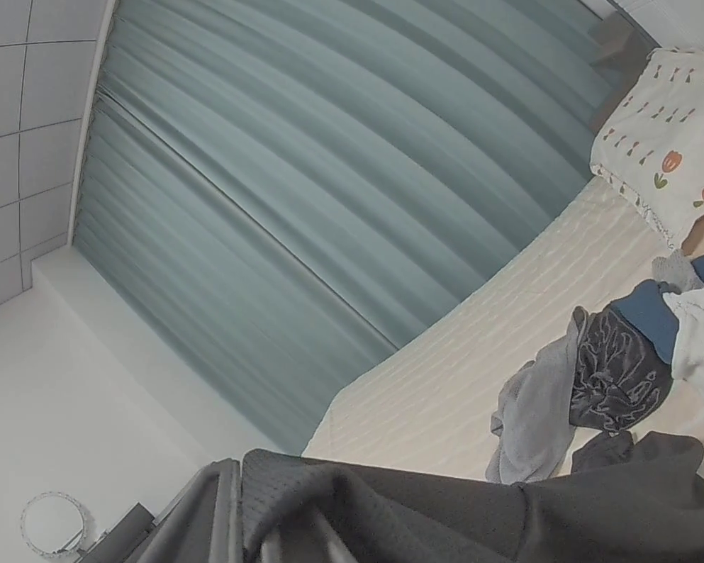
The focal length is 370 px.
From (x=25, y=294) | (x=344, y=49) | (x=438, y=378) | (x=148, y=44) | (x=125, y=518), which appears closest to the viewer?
(x=438, y=378)

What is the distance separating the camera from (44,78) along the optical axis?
148.2cm

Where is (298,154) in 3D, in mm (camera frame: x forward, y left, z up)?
(1727, 242, 615)

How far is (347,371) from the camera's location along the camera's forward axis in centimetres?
223.6

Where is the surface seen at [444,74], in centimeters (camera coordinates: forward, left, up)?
(138.8, -40.7, 80.9)

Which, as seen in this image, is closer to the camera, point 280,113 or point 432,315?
point 280,113

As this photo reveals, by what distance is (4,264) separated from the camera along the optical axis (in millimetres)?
2099

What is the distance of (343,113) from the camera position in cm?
157.9

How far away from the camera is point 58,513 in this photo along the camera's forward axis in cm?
182.1

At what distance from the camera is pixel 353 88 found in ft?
4.971

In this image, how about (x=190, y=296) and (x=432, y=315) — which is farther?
(x=190, y=296)

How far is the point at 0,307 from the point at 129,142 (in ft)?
6.838

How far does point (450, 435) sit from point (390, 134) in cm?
121.0

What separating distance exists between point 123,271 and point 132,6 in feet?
6.712

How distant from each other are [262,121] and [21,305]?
2.849 m

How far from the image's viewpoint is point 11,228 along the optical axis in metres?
1.964

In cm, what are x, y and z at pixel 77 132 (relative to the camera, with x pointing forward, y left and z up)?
(202.4, 191.7, 111.1)

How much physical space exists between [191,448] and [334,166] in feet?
7.954

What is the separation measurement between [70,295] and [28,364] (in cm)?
73.3

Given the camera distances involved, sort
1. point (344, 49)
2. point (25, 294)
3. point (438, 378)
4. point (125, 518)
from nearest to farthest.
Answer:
point (438, 378) < point (344, 49) < point (125, 518) < point (25, 294)

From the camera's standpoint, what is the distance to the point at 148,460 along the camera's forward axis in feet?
8.212

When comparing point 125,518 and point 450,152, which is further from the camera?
point 125,518

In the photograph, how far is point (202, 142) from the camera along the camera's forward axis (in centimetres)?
185.1
